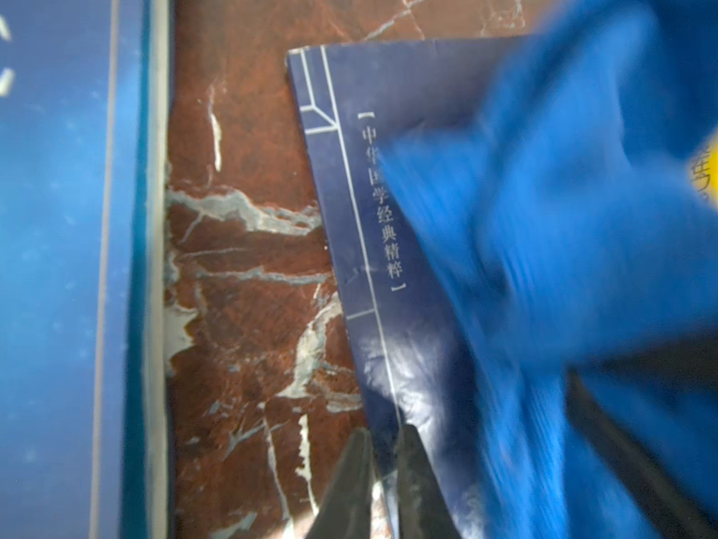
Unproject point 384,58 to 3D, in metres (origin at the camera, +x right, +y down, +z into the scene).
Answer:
(0.008, -0.062, 0.095)

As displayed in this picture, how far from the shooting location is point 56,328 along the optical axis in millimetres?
73

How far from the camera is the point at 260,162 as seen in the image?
8.9cm

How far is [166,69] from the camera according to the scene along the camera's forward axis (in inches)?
3.14

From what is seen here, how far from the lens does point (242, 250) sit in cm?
8.9

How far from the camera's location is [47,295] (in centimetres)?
7.2

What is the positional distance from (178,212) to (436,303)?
0.258 ft

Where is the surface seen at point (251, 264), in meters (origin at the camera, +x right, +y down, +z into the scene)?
(-0.030, -0.001, 0.090)

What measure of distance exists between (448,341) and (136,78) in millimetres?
105

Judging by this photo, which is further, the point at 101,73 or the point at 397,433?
the point at 397,433

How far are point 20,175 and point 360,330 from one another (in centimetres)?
8.5

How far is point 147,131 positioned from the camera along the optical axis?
0.242 feet

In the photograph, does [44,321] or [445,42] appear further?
[445,42]

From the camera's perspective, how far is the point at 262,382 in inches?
3.64

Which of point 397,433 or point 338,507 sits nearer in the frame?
point 338,507

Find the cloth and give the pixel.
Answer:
(587, 210)

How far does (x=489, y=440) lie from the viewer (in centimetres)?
9.5

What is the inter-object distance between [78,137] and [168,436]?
0.235 ft
